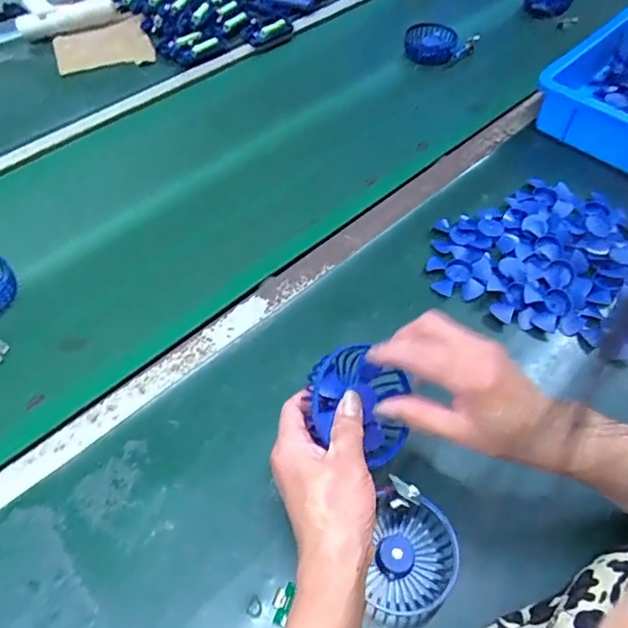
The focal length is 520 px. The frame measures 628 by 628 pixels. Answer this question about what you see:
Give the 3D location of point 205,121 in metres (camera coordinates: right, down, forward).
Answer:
(-0.171, -0.302, 0.814)

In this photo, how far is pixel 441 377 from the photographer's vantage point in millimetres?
348

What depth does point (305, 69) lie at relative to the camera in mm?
905

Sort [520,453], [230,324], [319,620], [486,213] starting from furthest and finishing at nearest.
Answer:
[486,213]
[230,324]
[520,453]
[319,620]

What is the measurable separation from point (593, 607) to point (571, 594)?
22 millimetres

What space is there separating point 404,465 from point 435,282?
216mm

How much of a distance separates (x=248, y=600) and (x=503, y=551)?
0.218 metres

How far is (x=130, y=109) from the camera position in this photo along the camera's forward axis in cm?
76.7

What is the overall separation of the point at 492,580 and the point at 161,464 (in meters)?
0.302

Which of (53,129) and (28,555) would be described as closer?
(28,555)

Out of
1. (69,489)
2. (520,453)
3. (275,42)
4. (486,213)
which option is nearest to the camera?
(520,453)

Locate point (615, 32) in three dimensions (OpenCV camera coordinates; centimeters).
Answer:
(43.2, -40.4, 74.5)

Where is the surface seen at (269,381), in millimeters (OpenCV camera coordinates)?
(-44, 67, 510)

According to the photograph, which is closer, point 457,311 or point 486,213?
point 457,311

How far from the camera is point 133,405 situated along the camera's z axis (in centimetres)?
50.5

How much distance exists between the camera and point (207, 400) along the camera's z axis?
0.503 meters

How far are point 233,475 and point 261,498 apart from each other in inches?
1.28

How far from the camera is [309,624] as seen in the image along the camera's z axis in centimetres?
30.7

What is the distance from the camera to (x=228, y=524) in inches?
17.26

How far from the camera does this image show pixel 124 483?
459mm

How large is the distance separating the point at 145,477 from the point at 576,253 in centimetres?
52.0

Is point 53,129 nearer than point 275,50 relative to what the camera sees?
Yes

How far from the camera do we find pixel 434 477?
0.472m
